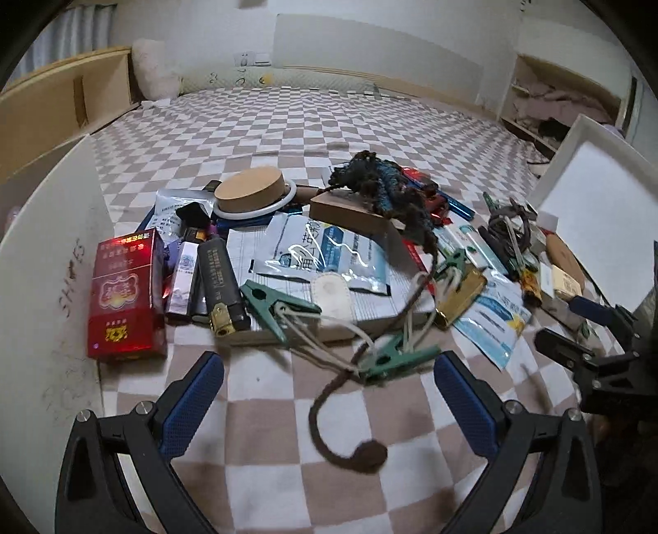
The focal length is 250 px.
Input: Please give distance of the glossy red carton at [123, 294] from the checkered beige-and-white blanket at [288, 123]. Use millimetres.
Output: 506 mm
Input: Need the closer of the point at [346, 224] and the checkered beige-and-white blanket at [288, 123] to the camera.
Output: the point at [346, 224]
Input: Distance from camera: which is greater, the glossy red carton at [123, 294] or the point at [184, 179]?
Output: the point at [184, 179]
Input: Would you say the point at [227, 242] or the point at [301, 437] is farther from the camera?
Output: the point at [227, 242]
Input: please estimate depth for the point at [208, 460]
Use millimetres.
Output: 96 mm
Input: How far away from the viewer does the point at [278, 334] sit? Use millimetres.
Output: 134 mm
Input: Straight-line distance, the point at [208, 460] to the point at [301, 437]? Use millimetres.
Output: 53 mm
